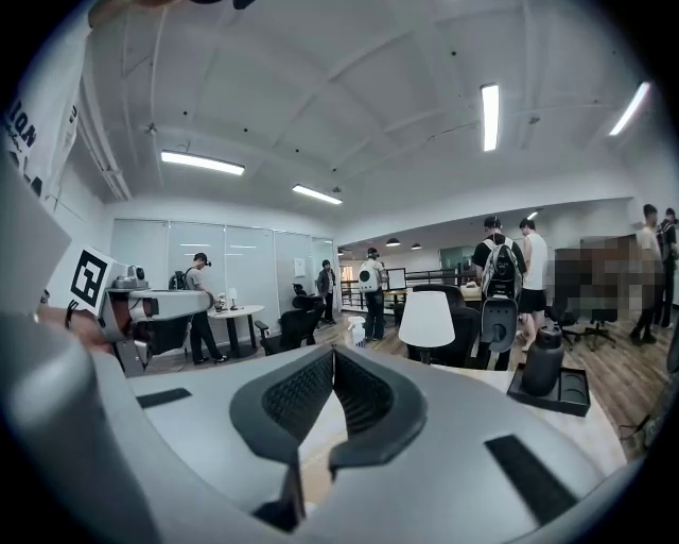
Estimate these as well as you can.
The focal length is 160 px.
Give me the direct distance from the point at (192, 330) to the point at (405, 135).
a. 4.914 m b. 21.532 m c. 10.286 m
a
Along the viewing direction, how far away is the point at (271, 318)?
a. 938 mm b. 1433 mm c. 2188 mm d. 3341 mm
d
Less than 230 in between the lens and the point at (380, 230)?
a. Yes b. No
a
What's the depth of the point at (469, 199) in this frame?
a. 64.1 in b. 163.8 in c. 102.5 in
c
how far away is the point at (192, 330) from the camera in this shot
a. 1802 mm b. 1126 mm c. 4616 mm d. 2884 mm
a
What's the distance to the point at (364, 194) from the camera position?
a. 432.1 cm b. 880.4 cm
a
